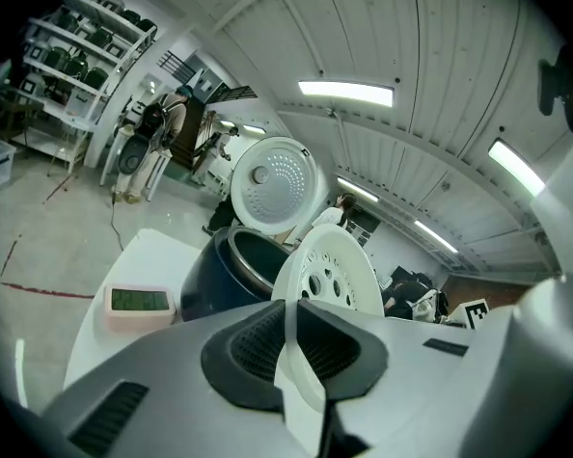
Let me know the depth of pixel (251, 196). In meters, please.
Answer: The depth is 0.35 m.
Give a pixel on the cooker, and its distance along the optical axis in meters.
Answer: (222, 273), 0.19 m
